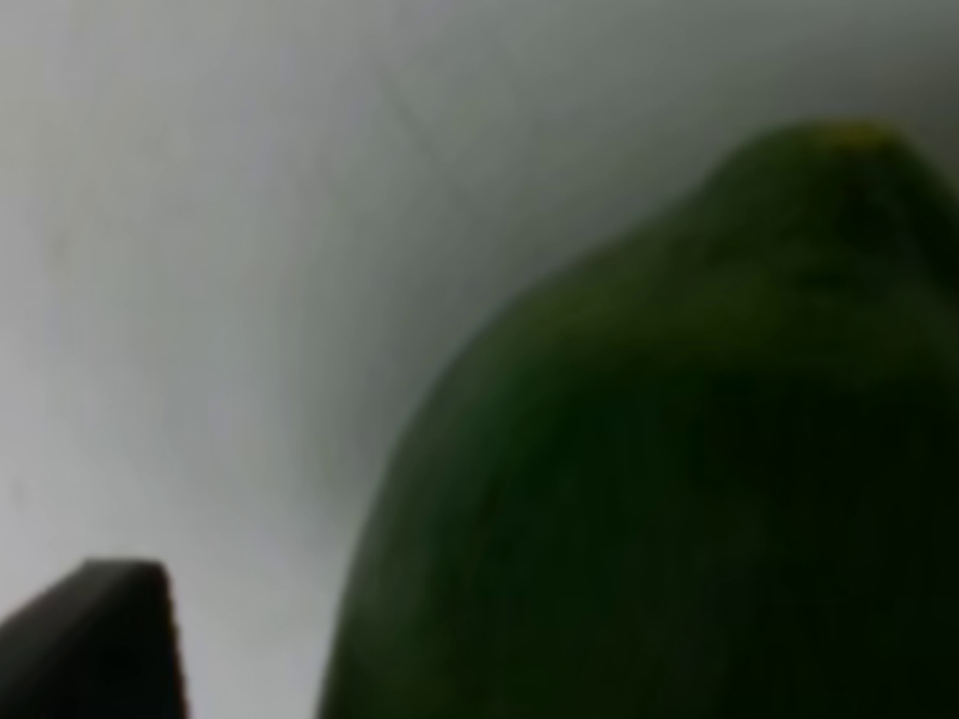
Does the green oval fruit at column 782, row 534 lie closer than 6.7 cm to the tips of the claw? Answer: yes
